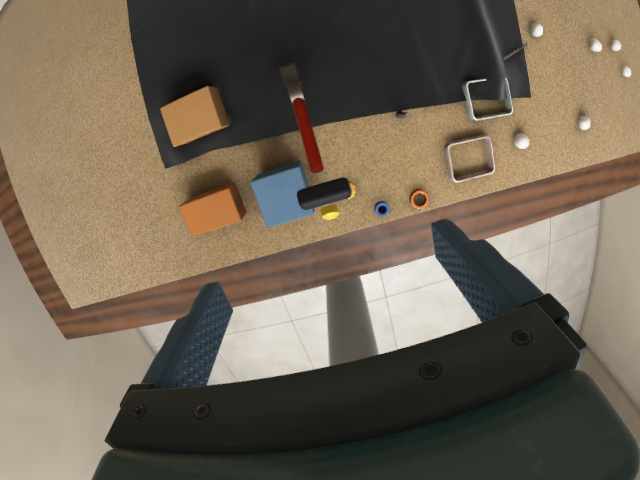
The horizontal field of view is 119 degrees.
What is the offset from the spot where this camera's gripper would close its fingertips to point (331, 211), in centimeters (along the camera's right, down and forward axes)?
(1.0, -4.7, 18.7)

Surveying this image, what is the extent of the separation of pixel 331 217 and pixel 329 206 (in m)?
0.014

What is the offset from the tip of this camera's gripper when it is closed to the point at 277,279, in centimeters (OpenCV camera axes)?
(-8.7, 6.3, 44.8)

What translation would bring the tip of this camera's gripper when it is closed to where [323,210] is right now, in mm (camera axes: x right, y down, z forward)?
(1, -48, 190)

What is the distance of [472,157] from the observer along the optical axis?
0.497m

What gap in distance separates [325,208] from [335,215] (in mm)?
14

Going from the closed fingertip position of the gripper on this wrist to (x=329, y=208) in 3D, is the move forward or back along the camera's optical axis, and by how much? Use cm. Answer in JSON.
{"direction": "forward", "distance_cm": 18.8}

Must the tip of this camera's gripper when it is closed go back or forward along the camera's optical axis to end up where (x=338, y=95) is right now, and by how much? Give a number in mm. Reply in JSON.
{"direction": "forward", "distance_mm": 302}

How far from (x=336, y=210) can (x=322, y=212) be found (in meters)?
0.016

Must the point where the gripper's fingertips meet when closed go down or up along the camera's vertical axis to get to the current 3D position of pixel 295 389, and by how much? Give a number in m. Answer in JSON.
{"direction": "down", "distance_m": 0.017}

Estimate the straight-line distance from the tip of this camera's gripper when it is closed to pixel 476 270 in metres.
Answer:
0.075

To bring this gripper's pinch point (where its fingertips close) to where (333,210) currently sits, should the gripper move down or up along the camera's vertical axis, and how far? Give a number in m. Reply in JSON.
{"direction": "up", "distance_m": 0.048}

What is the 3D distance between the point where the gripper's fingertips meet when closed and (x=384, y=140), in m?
0.396

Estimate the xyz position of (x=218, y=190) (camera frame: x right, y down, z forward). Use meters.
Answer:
(-0.167, -0.082, 0.483)

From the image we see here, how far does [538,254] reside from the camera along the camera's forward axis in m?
1.417

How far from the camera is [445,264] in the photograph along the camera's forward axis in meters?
0.131

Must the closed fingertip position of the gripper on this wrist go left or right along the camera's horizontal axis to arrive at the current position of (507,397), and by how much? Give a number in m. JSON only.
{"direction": "right", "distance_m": 0.030}

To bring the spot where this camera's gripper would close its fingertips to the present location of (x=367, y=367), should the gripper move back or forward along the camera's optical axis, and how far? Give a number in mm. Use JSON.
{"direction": "back", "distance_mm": 92}

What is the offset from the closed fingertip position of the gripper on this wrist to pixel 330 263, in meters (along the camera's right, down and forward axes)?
(0.017, 0.030, 0.434)

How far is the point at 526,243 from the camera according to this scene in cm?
138.9
